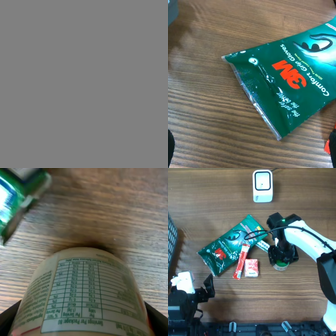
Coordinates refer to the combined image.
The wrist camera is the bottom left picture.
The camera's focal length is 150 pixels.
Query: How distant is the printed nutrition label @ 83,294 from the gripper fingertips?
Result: Around 0.036 meters.
